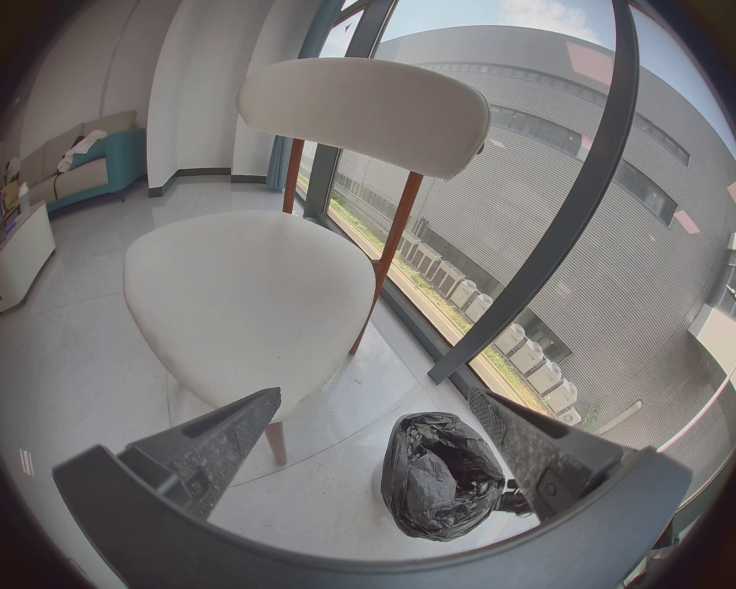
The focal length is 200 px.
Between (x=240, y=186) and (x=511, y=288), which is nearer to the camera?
(x=511, y=288)

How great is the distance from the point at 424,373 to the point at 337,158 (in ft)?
4.911

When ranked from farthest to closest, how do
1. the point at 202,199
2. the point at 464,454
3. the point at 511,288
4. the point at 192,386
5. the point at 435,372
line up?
the point at 202,199
the point at 435,372
the point at 511,288
the point at 464,454
the point at 192,386

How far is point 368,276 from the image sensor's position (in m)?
0.352

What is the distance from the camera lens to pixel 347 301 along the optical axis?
0.272 m

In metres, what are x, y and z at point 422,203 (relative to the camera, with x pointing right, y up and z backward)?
(0.251, 0.424, -0.847)

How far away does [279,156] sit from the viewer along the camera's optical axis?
1589 mm

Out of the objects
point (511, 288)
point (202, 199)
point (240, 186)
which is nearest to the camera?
point (511, 288)

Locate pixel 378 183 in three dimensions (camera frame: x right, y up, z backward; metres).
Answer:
(0.061, 0.636, -1.041)

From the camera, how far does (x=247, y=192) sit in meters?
1.587

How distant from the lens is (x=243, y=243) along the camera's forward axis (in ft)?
0.940

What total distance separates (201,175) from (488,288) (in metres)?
2.880

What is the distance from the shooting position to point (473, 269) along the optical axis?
71.6cm

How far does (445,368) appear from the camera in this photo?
67.3 centimetres

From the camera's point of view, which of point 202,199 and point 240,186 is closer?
point 202,199

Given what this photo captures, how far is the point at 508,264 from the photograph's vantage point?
1.987 ft

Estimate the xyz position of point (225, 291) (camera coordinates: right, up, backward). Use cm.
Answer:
(-16.9, 0.5, -20.5)

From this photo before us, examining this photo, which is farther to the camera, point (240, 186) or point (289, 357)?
point (240, 186)

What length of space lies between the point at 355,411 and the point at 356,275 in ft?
1.488

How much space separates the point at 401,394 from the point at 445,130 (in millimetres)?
717

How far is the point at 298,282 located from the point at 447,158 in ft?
0.869

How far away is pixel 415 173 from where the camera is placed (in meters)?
0.337

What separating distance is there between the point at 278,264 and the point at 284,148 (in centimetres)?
198.1
